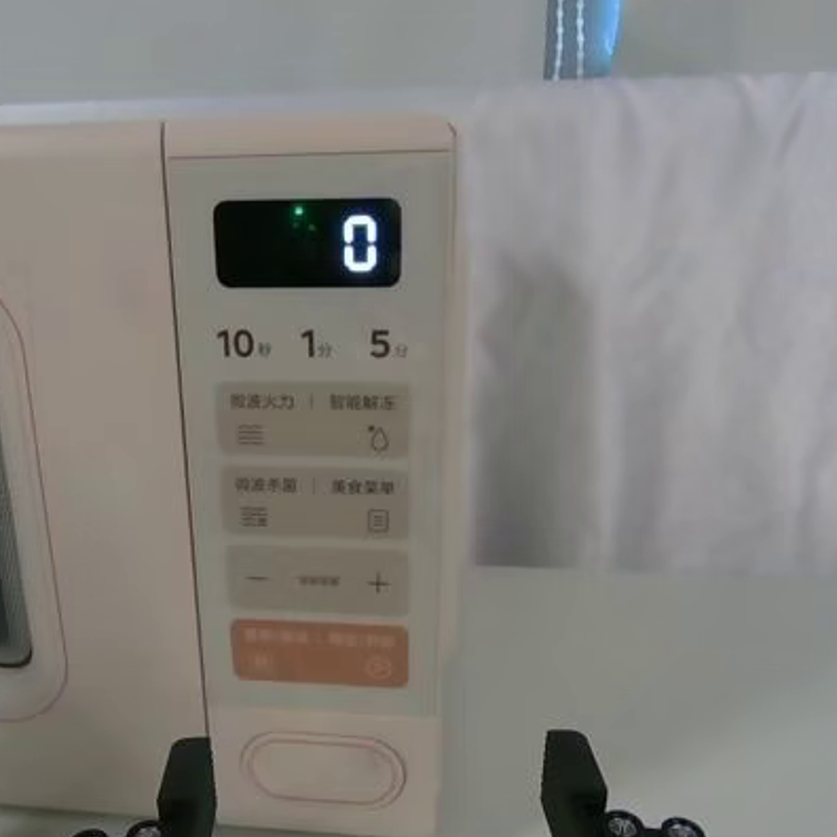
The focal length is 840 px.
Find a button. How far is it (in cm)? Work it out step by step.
Pixel: (324, 766)
Edges: (243, 762), (405, 775)
Span in the image = sqrt((405 - 243)^2 + (775 - 762)^2) = 163 px
Actual span: about 5.8 cm
Depth = focal length * actual span / span in the image = 840 * 5.8 / 163 = 29.9 cm
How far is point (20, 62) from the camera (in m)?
0.73
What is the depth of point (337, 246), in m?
0.23
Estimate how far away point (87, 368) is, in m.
0.26
